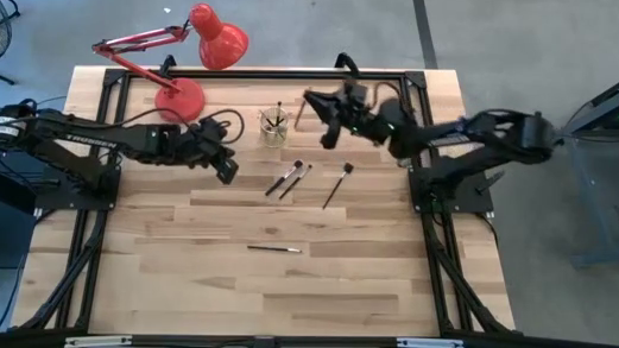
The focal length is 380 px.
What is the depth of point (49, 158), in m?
0.783
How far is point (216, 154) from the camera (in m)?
0.882
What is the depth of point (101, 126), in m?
0.719
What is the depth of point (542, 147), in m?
0.660
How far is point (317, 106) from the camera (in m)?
0.863
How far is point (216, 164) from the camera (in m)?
0.872
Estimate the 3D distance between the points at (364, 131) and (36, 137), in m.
0.658
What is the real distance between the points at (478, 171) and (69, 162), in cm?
90.2
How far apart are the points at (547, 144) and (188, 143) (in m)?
0.654
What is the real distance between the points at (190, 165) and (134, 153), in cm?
14.6
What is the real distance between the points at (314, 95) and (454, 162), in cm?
36.3
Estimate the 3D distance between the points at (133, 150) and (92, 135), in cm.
7.9
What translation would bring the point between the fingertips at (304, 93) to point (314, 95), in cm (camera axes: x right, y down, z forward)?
2.1, 0.6, -0.4
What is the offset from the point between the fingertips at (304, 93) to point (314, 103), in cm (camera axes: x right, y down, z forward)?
2.1, 2.5, -0.5
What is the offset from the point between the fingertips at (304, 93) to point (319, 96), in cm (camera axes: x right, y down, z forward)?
3.2, 0.9, -0.4
